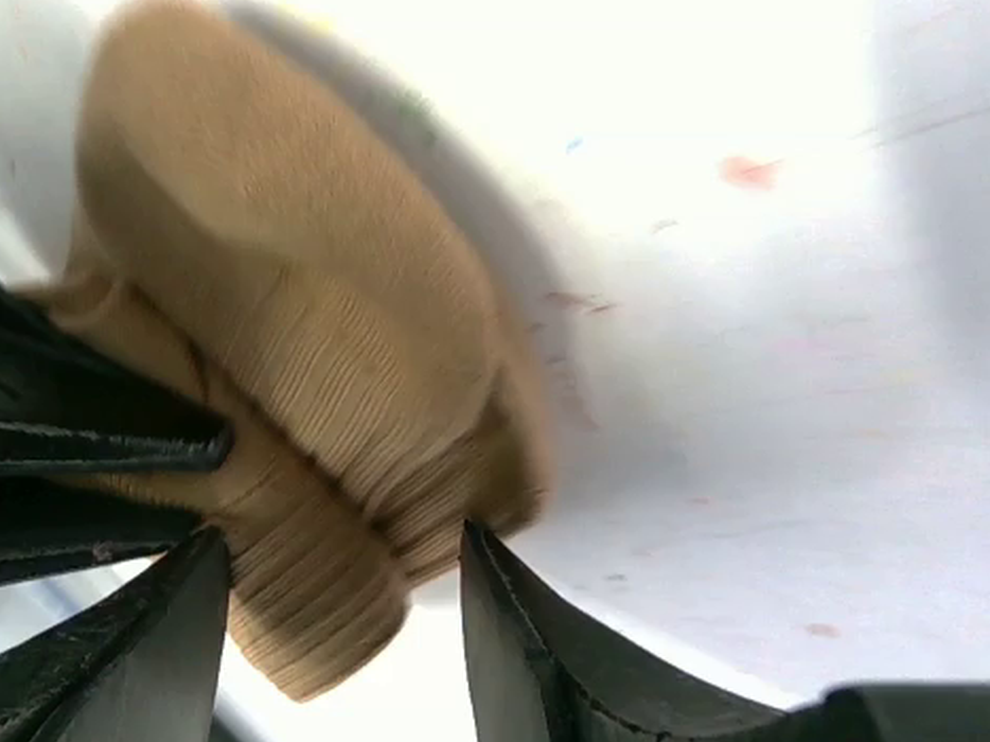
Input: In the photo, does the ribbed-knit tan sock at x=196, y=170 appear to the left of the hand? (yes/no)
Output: Yes
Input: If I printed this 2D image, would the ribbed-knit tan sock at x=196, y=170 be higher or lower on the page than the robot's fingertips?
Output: Higher
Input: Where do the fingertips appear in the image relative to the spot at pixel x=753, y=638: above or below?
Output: Above
